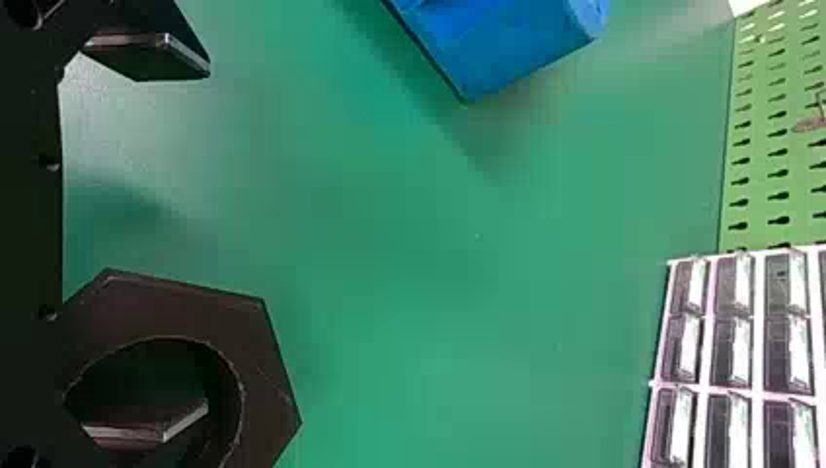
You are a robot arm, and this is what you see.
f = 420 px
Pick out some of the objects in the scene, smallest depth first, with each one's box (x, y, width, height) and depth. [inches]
1. blue box: [384, 0, 226, 101], 10.4 in
2. green perforated metal panel: [721, 0, 105, 250], 25.9 in

